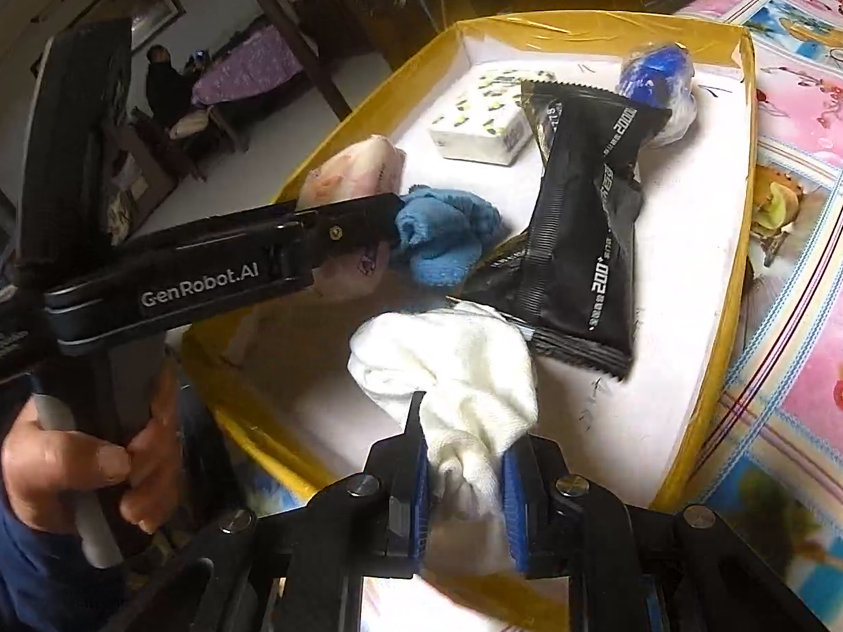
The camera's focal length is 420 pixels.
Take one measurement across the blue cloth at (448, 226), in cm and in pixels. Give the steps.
Real size ≈ 4.1 cm
Endpoints: (440, 287), (453, 190)
Apparent size = sqrt((453 - 440)^2 + (287 - 190)^2) = 98 px
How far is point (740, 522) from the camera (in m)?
0.10
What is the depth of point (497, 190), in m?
0.22
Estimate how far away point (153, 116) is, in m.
2.88
